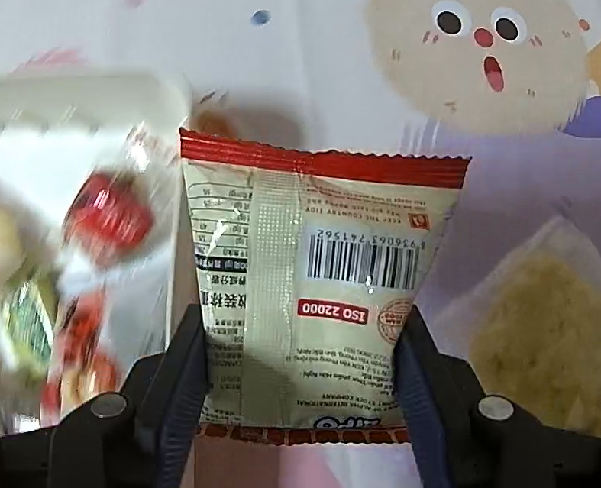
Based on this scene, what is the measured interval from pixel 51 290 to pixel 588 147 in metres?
0.369

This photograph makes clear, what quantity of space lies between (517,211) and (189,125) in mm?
210

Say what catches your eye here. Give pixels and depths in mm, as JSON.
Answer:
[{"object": "cartoon-printed cover", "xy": [449, 48], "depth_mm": 282}, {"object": "barcode", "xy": [322, 270], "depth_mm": 104}, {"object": "white box", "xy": [7, 110], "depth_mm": 236}]

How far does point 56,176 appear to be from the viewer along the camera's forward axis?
0.271 m

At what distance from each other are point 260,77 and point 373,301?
21.3 centimetres

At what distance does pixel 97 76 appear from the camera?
193 mm

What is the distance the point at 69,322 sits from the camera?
233 millimetres

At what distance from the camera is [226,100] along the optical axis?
0.277 metres

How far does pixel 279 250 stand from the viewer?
105mm

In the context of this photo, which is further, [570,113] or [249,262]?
[570,113]

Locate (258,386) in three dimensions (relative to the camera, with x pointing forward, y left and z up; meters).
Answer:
(0.113, 0.010, -0.036)

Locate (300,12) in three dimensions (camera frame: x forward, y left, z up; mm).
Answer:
(280, 0, 149)

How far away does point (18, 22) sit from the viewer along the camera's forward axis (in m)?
0.274

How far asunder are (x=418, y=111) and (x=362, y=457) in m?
0.220

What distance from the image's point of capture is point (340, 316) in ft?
0.346

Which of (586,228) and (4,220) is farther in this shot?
(586,228)

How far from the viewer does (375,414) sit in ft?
0.373

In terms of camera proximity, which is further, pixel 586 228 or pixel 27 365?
pixel 586 228
